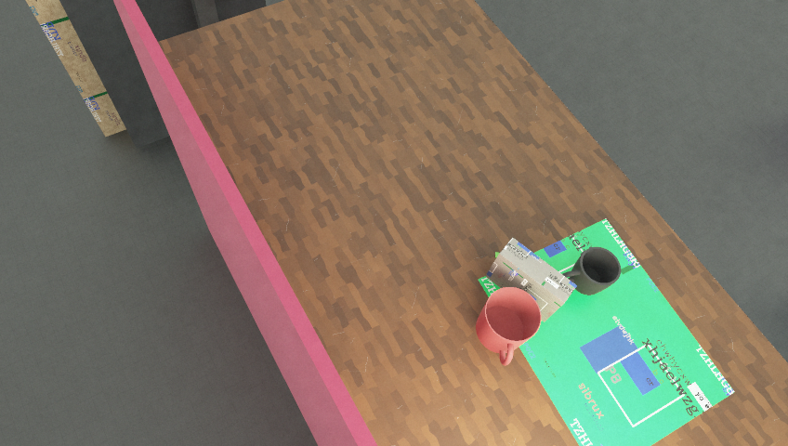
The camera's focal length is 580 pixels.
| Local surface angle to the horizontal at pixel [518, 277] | 90 deg |
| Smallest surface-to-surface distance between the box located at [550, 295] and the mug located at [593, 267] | 1 in |
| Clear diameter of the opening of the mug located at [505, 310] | 4 in |
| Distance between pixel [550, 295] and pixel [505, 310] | 4 in |
